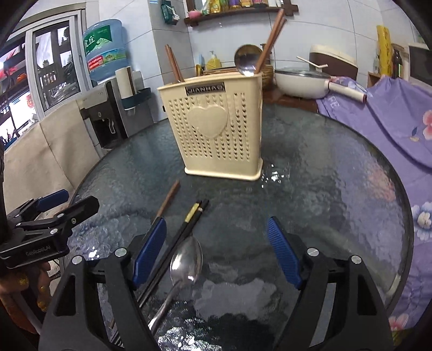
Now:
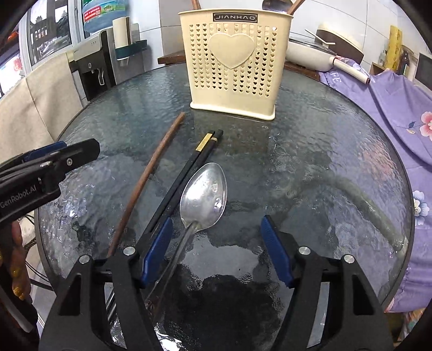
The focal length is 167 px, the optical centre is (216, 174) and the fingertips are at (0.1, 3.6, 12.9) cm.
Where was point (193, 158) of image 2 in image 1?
[182, 228]
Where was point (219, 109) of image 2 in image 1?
[209, 174]
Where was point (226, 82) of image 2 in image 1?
[210, 150]
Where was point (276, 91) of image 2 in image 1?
[257, 152]
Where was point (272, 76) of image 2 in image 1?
[249, 140]
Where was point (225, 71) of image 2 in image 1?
[207, 141]
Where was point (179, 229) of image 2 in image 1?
[169, 284]
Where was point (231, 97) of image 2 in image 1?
[217, 163]
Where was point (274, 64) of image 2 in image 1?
[249, 129]
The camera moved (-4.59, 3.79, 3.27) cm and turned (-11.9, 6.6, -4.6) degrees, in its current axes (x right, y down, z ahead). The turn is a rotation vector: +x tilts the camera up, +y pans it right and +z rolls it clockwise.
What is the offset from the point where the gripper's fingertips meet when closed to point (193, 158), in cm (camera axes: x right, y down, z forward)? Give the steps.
In image 1: (182, 228)
Lens distortion: small
Corrected for the turn = (182, 228) rotated by (11.9, -6.6, 4.6) degrees = (160, 189)
Disparity in x = 160 - 193 = -33 px
Pixels from centre = 160 - 216 = -56 px
Depth = (focal length × move right - pixels from centre × move ahead) / disparity = (167 × (-4.59) - (-56) × 3.27) / (-33) = (-766.53 - (-183.12)) / (-33) = -583.41 / (-33) = 17.7 cm
Right of the camera = (x - centre x) × depth / focal length = (193 - 216) × 17.7 / 167 = -2.4 cm
Down from the camera = (y - centre y) × depth / focal length = (158 - 174) × 17.7 / 167 = -1.7 cm
Offset = (right, down, depth) - fingertips = (-2.4, -1.7, 17.7) - (0.1, 3.6, 12.9) = (-2.5, -5.3, 4.8) cm
Between the fingers? no
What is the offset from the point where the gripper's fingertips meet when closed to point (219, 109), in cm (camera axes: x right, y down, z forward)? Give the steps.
In image 1: (209, 174)
Lens distortion: small
Corrected for the turn = (209, 174) rotated by (11.9, -6.6, 4.6) degrees = (191, 137)
Disparity in x = 191 - 219 = -28 px
Pixels from centre = 191 - 216 = -25 px
Depth = (focal length × move right - pixels from centre × move ahead) / disparity = (167 × (-4.59) - (-25) × 3.27) / (-28) = (-766.53 - (-81.75)) / (-28) = -684.78 / (-28) = 24.5 cm
Right of the camera ≈ 0.6 cm
Down from the camera ≈ -10.1 cm
Offset = (right, down, depth) - fingertips = (0.6, -10.1, 24.5) - (0.1, 3.6, 12.9) = (0.5, -13.7, 11.6) cm
Between the fingers? no
